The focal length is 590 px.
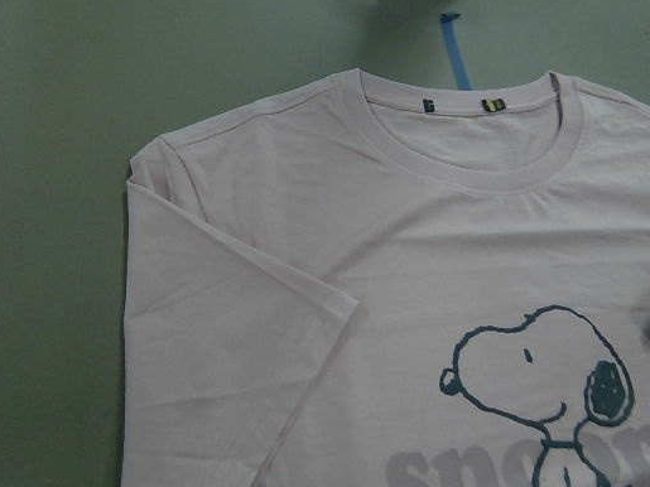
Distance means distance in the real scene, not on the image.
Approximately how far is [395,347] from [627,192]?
22.1cm

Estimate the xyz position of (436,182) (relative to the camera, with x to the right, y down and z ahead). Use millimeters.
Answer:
(77, -43, 406)

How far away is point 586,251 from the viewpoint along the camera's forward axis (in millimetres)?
398

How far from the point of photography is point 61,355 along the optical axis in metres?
0.324

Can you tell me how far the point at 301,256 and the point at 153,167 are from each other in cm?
11.1

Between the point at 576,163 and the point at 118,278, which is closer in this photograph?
the point at 118,278

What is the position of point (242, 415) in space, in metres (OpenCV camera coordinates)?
(-0.044, 0.094, 0.320)

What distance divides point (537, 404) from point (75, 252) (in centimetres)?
28.7

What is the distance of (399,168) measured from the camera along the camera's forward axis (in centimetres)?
40.7

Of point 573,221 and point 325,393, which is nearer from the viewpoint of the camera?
point 325,393

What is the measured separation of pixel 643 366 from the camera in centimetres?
36.6

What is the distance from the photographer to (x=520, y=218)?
0.403 metres

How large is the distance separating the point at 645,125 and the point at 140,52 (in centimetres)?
38.9

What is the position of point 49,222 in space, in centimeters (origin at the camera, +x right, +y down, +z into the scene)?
(-16.4, -1.2, 35.7)

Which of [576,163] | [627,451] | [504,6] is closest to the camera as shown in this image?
[627,451]

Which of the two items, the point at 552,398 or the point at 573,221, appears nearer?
the point at 552,398

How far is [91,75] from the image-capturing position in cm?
40.8

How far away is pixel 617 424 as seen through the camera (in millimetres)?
345

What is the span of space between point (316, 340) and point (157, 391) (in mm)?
92

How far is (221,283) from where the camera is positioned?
353 millimetres

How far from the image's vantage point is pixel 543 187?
418mm

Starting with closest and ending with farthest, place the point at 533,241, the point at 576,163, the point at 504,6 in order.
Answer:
the point at 533,241, the point at 576,163, the point at 504,6

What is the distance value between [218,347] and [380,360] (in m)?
0.094
